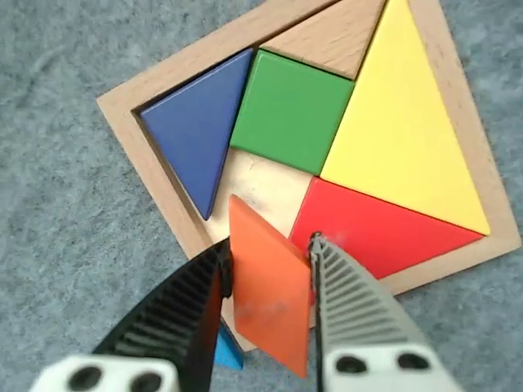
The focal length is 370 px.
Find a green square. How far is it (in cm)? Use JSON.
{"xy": [289, 110], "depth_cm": 13.2}
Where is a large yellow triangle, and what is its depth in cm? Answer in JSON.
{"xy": [404, 131], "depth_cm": 13.0}
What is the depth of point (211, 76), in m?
0.13
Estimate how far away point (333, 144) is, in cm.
13.4
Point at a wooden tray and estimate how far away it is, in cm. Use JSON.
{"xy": [164, 77], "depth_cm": 13.3}
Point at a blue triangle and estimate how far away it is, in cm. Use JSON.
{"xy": [196, 135], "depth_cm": 13.8}
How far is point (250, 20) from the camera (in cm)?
12.5
